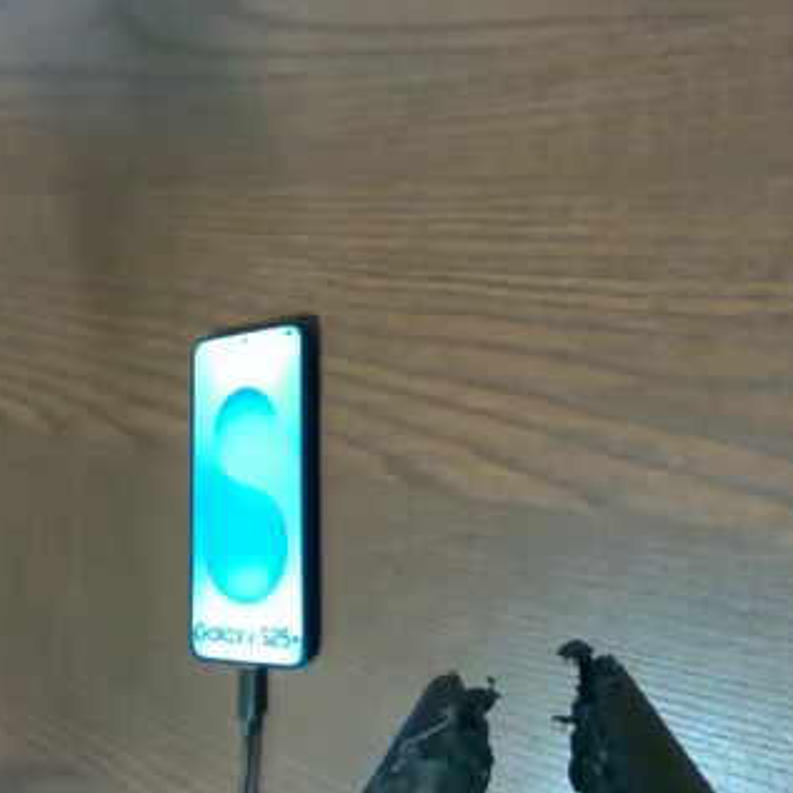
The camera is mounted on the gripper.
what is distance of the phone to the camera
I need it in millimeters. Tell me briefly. From the lens, the phone is about 389mm away.
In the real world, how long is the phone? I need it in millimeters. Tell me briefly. The length of the phone is about 159mm.
